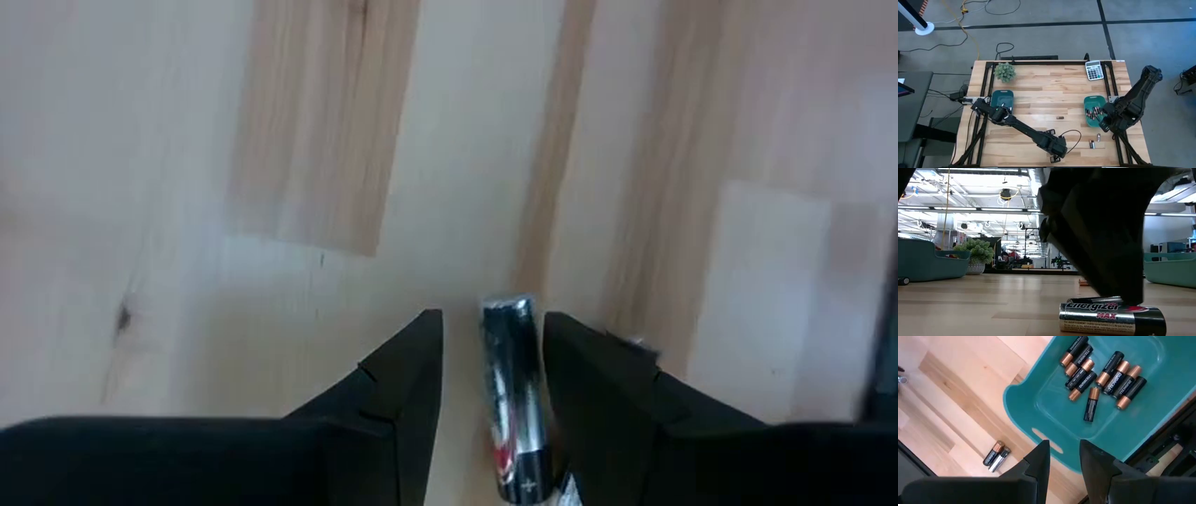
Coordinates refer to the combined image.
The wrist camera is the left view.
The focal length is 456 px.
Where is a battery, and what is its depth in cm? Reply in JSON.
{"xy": [512, 387], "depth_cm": 10.3}
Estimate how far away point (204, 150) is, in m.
0.104
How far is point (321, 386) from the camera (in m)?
0.109
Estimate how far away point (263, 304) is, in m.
0.107
